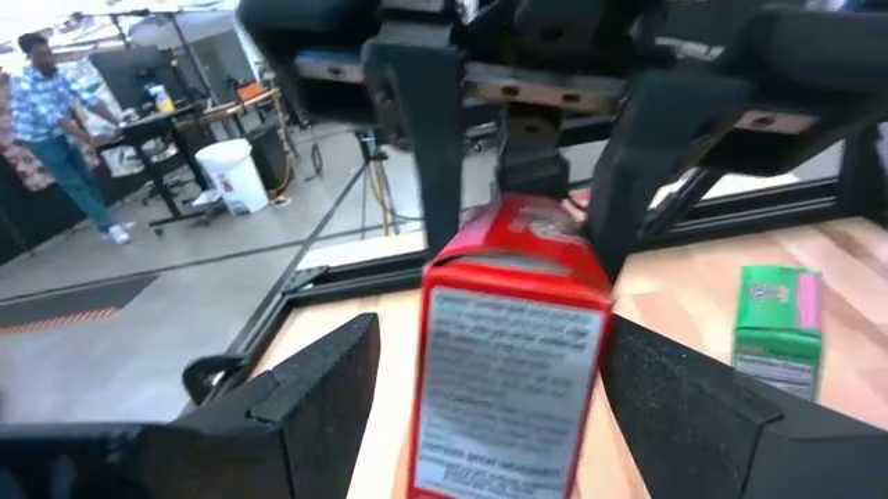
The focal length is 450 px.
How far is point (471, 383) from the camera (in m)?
0.103
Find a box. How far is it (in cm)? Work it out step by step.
Pixel: (516, 286)
Opposite edges: (420, 343), (600, 357)
Size in pixels = √((600 - 420)² + (357 - 343)²) = 181 px
Actual size ≈ 4.0 cm
Distance from the camera = focal length · actual size / size in pixels = 450 · 4.0 / 181 = 9.9 cm
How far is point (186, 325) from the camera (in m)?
2.518
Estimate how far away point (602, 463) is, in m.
0.332
